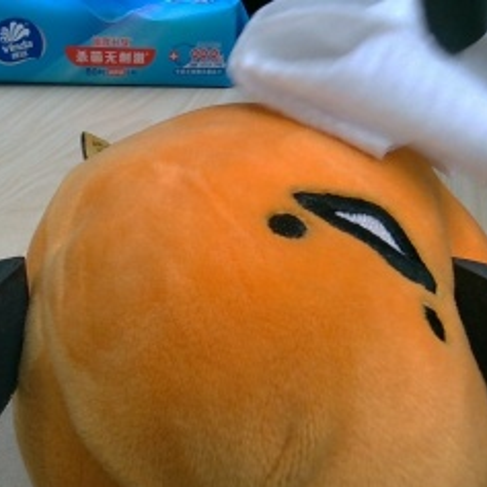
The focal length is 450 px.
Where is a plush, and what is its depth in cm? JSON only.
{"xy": [249, 362], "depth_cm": 6.5}
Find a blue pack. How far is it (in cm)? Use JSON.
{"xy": [60, 42], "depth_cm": 29.2}
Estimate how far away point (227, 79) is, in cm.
33.2
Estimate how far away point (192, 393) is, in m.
0.063
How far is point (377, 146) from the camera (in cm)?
9.4
